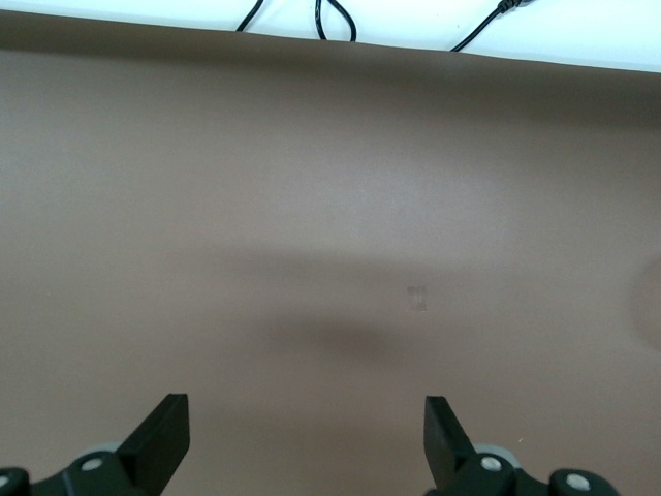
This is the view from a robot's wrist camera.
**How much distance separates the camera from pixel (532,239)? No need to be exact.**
45 centimeters

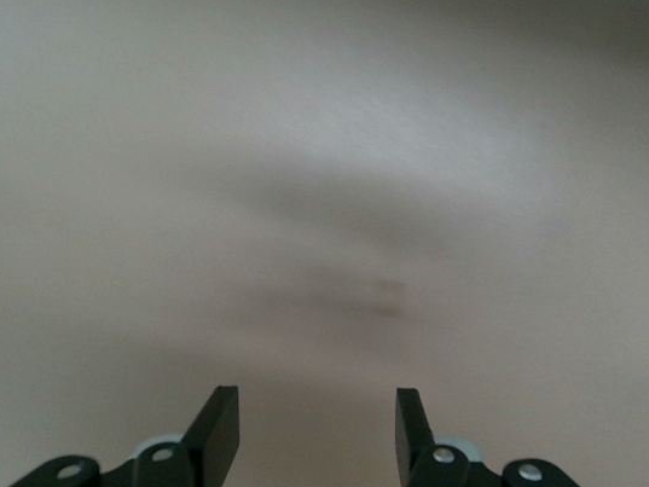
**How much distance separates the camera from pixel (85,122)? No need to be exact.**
36 centimeters

